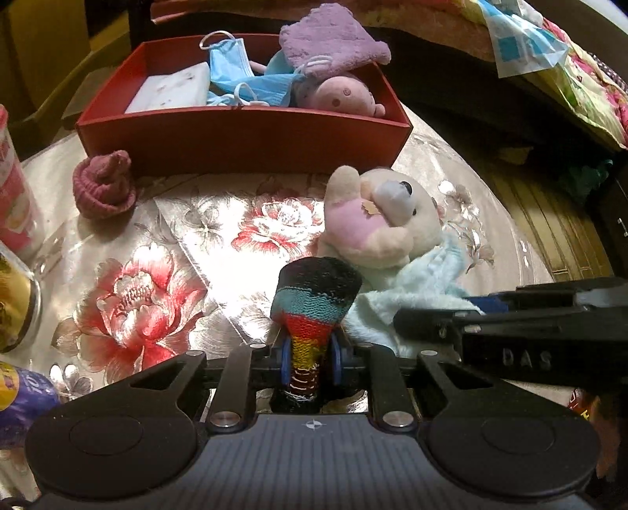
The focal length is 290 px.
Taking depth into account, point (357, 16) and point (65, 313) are 22.5 in apart.
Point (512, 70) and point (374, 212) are 23.7 in apart.
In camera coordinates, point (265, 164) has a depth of 9.5 in.
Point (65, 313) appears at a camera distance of 6.3 in.
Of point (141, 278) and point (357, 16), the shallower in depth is point (141, 278).
